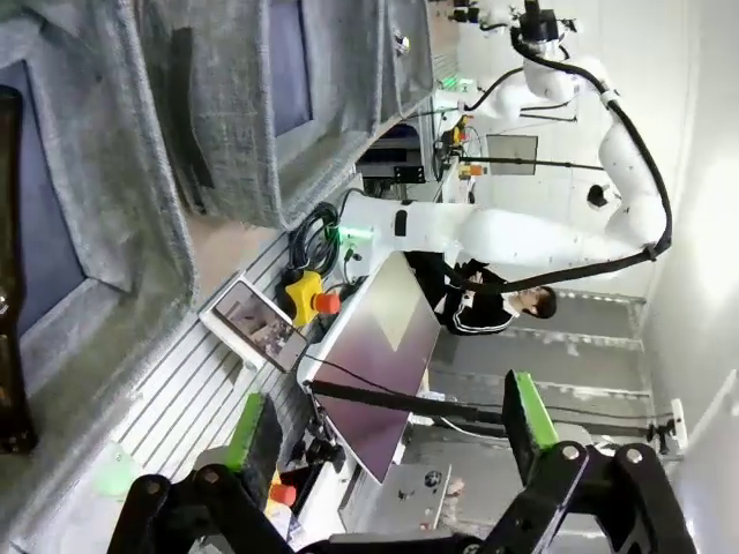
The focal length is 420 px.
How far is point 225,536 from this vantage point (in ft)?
0.233

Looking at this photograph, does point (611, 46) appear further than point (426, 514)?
Yes

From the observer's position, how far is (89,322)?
243 mm

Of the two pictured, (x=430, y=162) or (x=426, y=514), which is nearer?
(x=426, y=514)

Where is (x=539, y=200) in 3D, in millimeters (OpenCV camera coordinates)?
(1483, -730, 3384)

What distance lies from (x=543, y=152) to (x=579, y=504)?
133.94 inches

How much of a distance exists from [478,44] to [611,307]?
2.896m

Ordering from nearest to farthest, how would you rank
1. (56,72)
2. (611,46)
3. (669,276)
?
(56,72) < (611,46) < (669,276)

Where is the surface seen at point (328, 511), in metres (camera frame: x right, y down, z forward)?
(-0.088, 0.492, 0.807)

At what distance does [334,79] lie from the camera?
49.4cm

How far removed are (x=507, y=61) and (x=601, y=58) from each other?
0.750 metres

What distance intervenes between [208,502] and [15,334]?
0.567 feet

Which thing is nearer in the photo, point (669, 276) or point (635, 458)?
point (635, 458)

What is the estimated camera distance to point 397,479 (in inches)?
41.52

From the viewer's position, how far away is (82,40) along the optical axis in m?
0.179

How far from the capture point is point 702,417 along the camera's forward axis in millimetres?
2111

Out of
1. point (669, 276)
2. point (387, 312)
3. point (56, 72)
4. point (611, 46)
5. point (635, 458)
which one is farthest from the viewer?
point (669, 276)

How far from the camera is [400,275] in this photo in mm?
1200

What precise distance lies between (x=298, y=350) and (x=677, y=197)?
11.851 ft

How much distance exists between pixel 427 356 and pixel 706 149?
2.803 meters

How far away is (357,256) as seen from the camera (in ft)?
3.177

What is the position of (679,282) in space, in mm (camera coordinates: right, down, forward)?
(2578, -16, 2798)

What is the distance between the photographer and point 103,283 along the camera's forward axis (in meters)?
0.252
